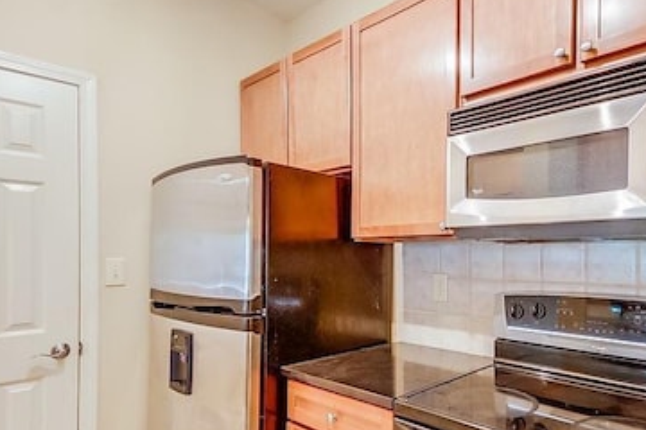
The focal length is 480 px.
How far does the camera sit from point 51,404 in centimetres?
202

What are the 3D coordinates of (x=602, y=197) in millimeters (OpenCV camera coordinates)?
(669, -41, 1061)

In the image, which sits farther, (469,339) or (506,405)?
(469,339)

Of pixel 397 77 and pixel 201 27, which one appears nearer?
pixel 397 77

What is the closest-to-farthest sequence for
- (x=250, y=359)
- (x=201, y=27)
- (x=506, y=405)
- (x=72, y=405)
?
(x=506, y=405) < (x=250, y=359) < (x=72, y=405) < (x=201, y=27)

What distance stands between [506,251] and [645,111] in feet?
2.58

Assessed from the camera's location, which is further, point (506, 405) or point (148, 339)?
point (148, 339)

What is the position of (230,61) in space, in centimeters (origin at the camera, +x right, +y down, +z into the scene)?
(-45, -78, 265)

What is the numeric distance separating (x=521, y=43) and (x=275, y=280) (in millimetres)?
1056

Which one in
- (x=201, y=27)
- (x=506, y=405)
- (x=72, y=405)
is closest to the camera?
(x=506, y=405)

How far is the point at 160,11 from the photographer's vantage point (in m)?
2.44

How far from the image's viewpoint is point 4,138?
200 centimetres

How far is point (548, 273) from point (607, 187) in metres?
0.56

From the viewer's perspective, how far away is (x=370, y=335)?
77.4 inches

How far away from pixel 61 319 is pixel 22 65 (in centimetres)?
98

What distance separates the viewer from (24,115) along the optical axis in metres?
2.04

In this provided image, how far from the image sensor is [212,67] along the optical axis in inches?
102

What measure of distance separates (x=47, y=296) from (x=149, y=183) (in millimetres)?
621

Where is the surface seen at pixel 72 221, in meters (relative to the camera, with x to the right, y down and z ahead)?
(-0.98, 0.04, 2.11)

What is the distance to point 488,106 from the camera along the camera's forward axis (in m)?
1.35

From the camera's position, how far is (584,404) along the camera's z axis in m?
1.17

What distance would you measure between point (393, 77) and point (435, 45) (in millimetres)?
192

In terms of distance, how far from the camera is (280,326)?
5.42 ft
